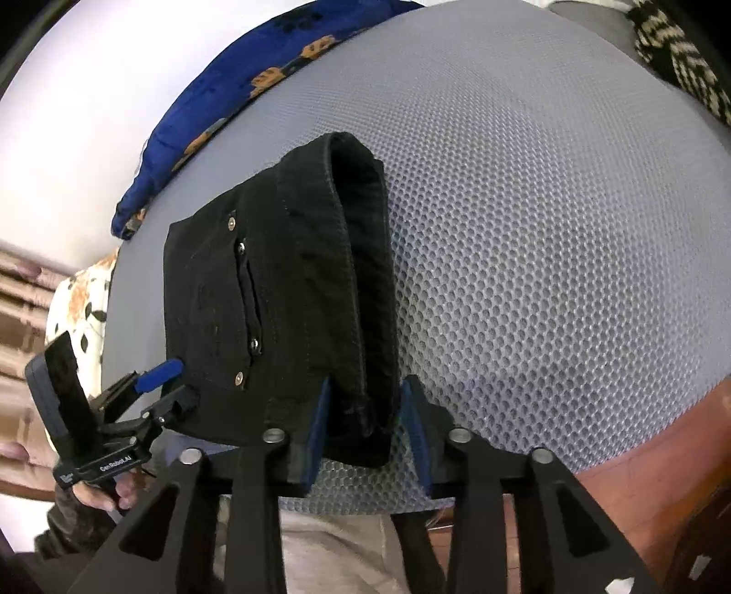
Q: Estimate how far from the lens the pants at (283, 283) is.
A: About 15.6 centimeters.
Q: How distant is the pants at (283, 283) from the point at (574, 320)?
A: About 16.4 centimeters.
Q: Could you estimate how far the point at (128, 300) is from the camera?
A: About 43.2 centimeters.
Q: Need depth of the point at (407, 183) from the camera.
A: About 18.5 centimeters.
